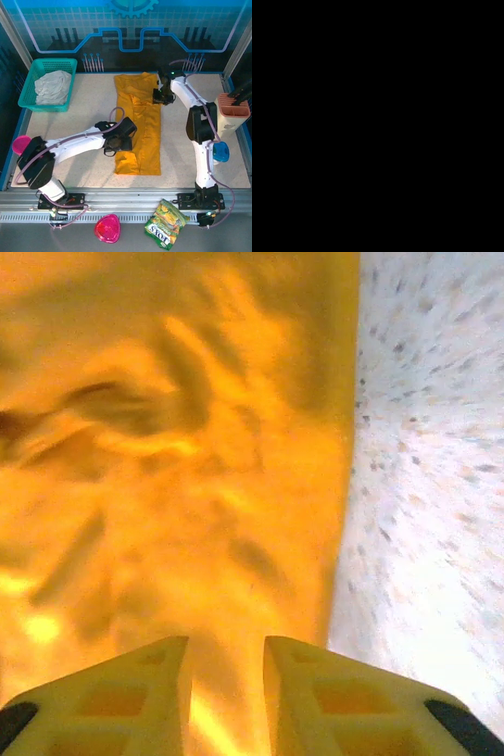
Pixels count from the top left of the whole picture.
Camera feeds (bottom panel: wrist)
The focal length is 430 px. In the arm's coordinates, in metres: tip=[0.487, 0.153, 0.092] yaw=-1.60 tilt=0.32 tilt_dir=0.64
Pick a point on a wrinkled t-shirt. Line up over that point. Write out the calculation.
Wrinkled t-shirt: at (112, 452)
Where the gripper would land: (259, 566)
Error right in the picture ≈ -0.050 m
Error up in the picture ≈ 0.040 m
Picture right, in the arm's axes = (cos(yaw), sin(yaw)) = (cos(-1.60), sin(-1.60)) = (-0.029, -1.000)
Picture up, in the arm's axes = (-sin(yaw), cos(yaw)) = (1.000, -0.029)
Move = error right × picture right + error up × picture up = -0.050 × (-0.029, -1.000) + 0.040 × (1.000, -0.029) = (0.041, 0.049) m
New position = tip + move = (0.487, 0.153) + (0.041, 0.049) = (0.528, 0.202) m
Distance to move = √(0.041² + 0.049²) = 0.064 m
Lined up to begin with (within 0.02 m)? 0.064 ≥ 0.02, so no
